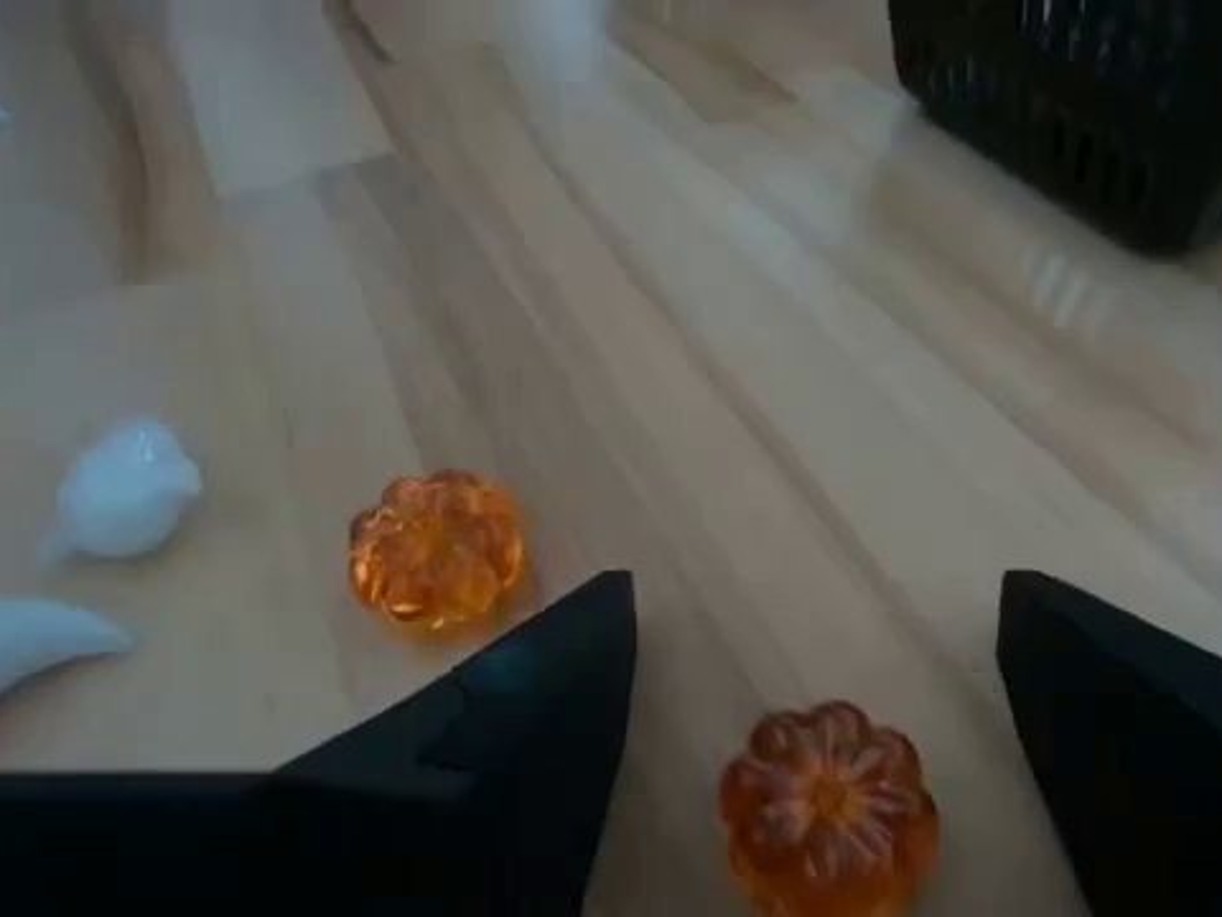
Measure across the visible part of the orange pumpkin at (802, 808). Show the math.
Real span ≈ 2.3 cm
Edges: (719, 808), (935, 808)
Apparent span = 935 - 719 = 216 px
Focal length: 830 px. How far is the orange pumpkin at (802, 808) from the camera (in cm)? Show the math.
Depth = focal length * real span / apparent span = 830 * 2.3 / 216 = 8.8 cm
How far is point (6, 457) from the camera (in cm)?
13.9
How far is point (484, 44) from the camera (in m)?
0.239
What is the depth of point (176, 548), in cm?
12.6
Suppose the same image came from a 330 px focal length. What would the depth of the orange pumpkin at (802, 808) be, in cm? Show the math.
Depth = focal length * real span / apparent span = 330 * 2.3 / 216 = 3.5 cm
